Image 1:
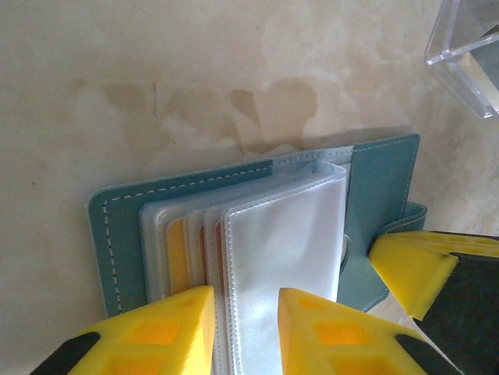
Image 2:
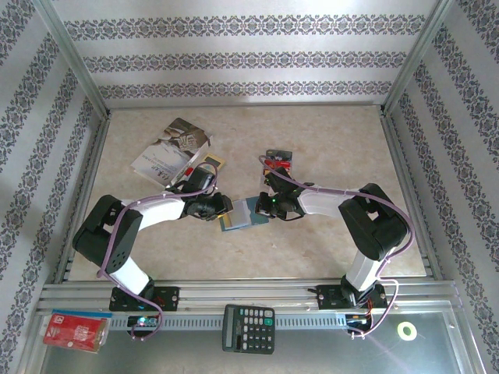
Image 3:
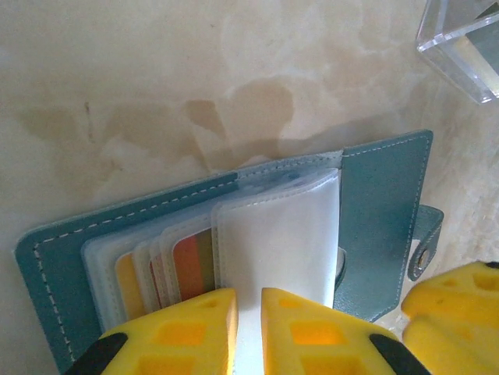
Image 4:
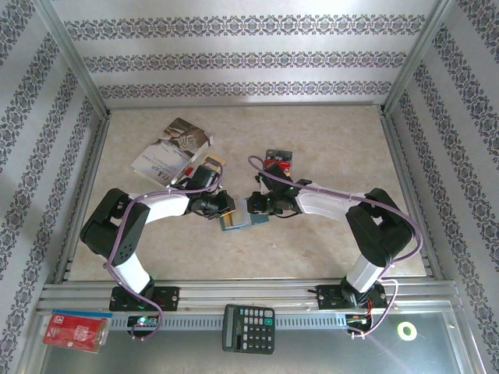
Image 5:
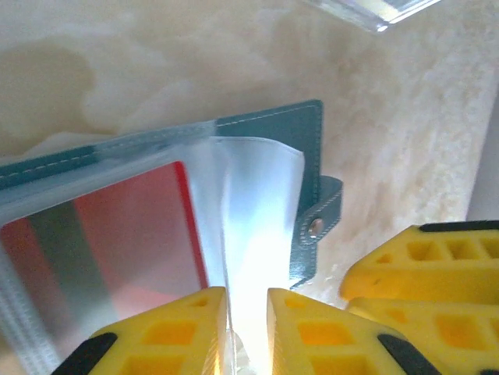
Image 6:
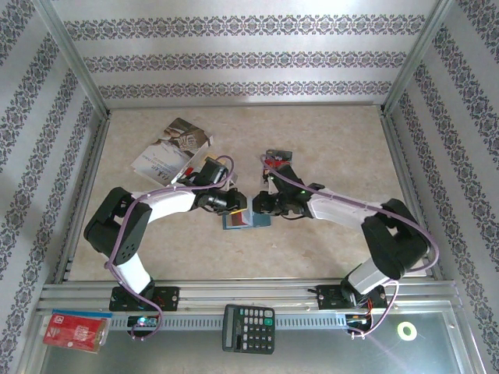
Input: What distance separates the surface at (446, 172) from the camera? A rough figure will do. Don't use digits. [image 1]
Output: two hundred eight millimetres
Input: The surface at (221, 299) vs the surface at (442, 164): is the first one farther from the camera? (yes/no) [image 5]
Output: no
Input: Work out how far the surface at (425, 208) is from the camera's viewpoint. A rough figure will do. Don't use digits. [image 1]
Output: one hundred eighty-seven millimetres
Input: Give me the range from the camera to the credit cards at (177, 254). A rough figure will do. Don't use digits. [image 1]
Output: eighty-five millimetres
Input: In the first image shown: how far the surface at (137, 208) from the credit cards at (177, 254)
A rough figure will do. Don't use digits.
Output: seventeen millimetres
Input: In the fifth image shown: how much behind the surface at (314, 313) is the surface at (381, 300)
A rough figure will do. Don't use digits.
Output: twenty-one millimetres
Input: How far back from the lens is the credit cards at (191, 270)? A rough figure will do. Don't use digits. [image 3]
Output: eighty-two millimetres
